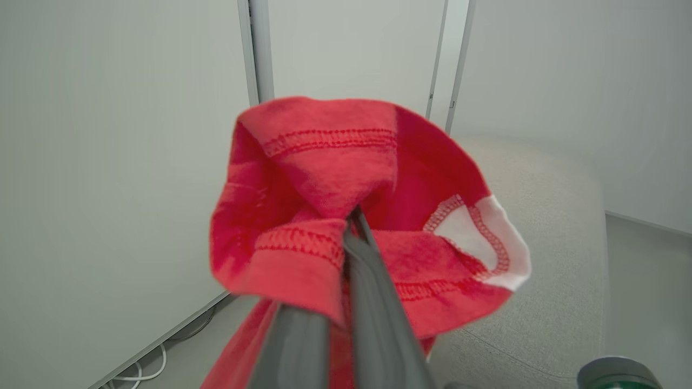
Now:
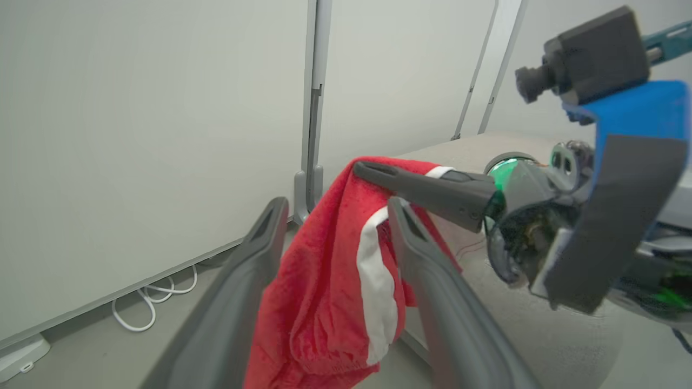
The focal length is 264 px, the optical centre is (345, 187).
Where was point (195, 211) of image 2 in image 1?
[150, 292]
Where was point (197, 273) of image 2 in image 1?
[165, 351]
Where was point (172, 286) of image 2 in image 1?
[139, 372]
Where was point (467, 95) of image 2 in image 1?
[428, 101]
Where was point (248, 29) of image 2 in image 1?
[176, 90]
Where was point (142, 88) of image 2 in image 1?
[58, 182]
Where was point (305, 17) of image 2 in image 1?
[241, 63]
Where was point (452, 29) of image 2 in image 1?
[403, 42]
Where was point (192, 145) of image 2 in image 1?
[131, 226]
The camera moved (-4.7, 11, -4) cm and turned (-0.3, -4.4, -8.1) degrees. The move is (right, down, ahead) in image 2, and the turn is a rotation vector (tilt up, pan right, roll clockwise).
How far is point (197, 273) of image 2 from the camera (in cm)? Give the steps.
Same point in image 1: (165, 351)
Lens distortion: too large to triangulate
Estimated depth ≈ 73.6 cm
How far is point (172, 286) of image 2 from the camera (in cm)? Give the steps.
Same point in image 1: (139, 372)
Lens distortion: too large to triangulate
Estimated depth ≈ 68.5 cm
